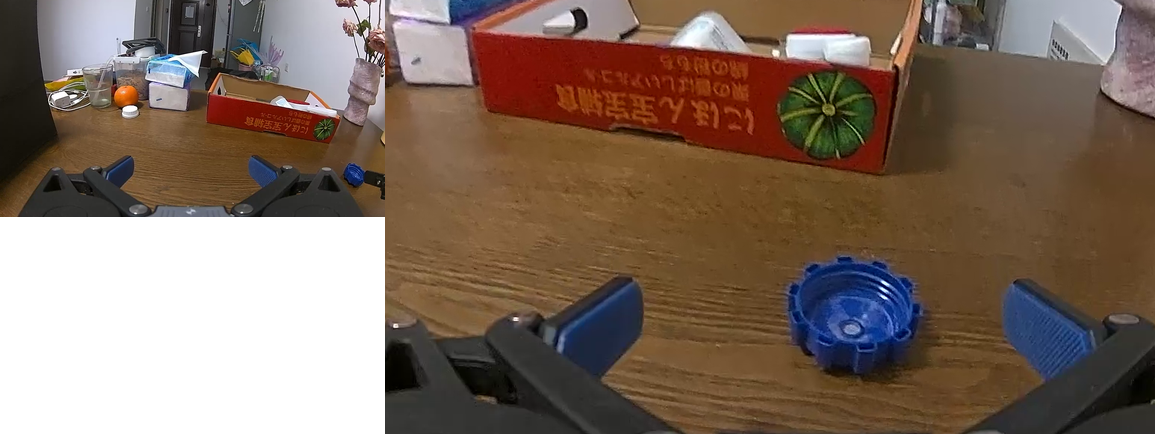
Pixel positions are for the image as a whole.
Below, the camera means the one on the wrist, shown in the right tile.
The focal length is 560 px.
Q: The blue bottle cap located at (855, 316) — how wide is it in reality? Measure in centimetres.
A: 5.4
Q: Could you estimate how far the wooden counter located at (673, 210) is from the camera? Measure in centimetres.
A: 30.4
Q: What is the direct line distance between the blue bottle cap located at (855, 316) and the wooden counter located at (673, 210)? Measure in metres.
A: 0.130
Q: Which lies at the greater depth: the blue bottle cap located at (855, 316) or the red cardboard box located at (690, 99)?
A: red cardboard box
